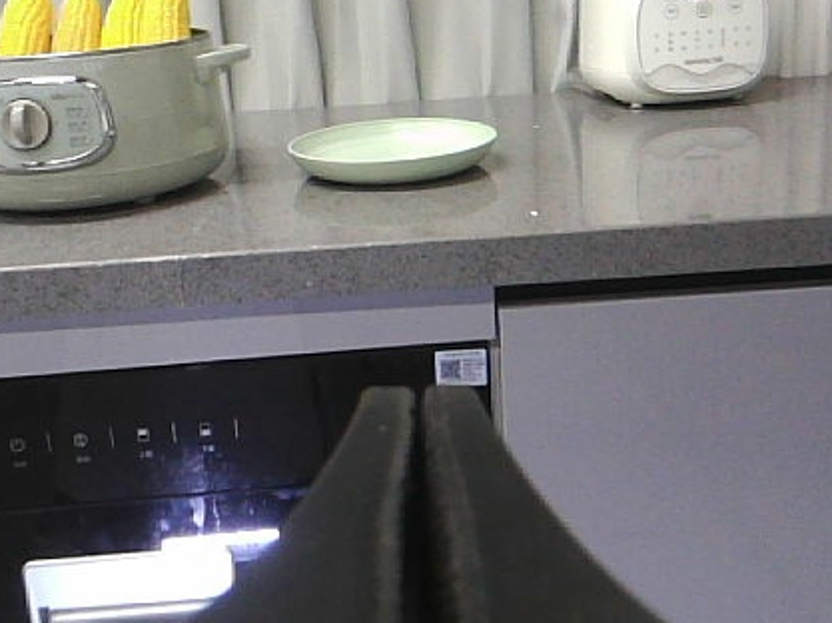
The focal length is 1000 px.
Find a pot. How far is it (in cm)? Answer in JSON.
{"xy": [46, 132], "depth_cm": 78.4}
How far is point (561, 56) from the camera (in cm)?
132.2
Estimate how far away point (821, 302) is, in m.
0.752
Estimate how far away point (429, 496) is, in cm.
9.8
